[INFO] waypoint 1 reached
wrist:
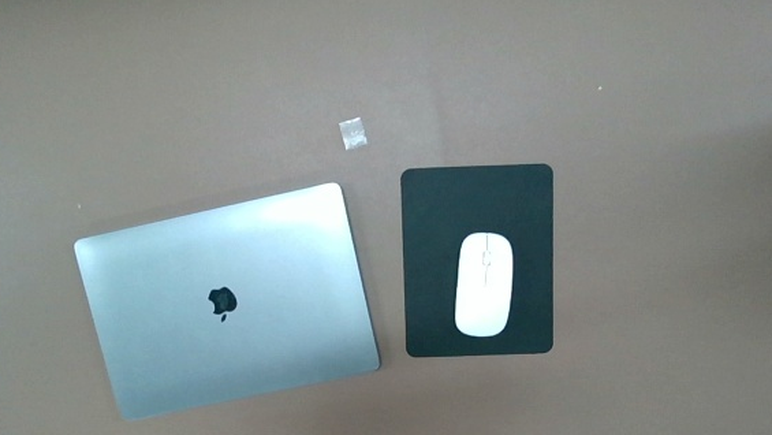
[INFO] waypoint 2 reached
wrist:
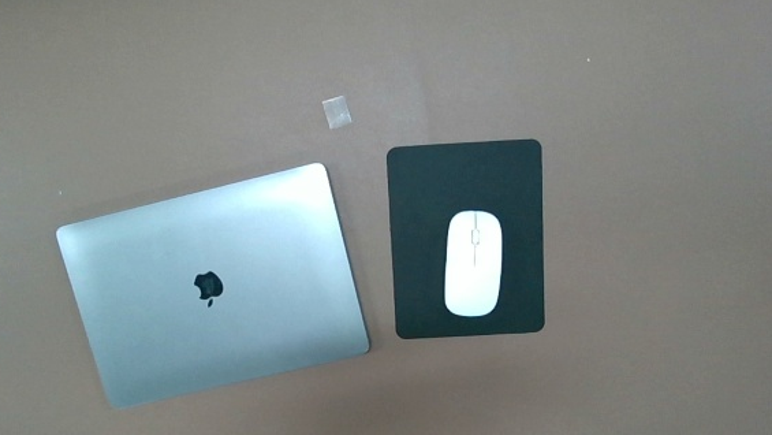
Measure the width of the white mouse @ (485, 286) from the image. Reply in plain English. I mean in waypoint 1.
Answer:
The physical width of the white mouse @ (485, 286) comes out to 5.9cm.
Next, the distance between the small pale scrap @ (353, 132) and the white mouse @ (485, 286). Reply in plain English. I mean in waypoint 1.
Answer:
The Euclidean distance from the small pale scrap @ (353, 132) to the white mouse @ (485, 286) measures 21.9cm.
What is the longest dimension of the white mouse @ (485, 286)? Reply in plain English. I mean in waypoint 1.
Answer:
At its longest, the white mouse @ (485, 286) measures roughly 11.4cm.
